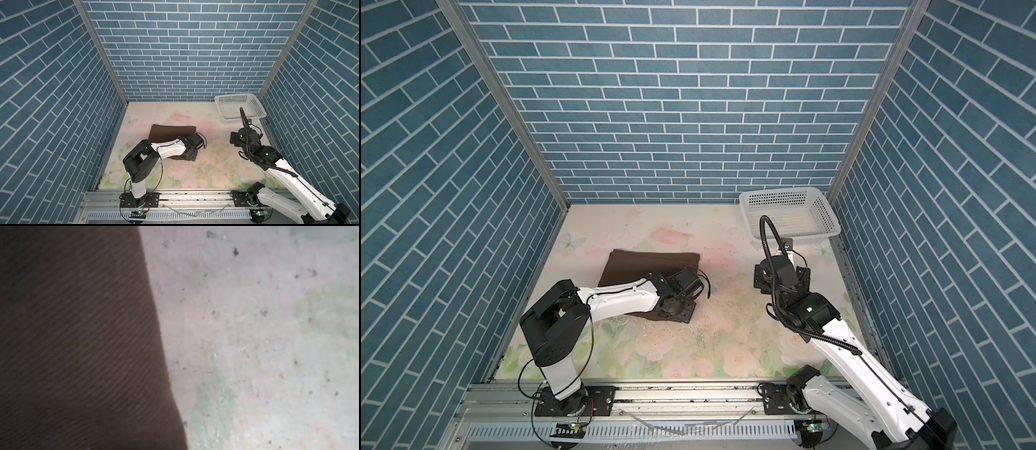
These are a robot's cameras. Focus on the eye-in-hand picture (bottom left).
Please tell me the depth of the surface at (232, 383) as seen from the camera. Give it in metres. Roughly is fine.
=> Roughly 0.10m from the viewpoint.
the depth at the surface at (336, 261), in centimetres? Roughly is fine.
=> Roughly 11cm from the viewpoint.
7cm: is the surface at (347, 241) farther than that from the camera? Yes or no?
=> yes
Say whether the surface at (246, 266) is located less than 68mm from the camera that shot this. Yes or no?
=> no
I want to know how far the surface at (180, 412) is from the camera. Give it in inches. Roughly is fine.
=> 4in or so.
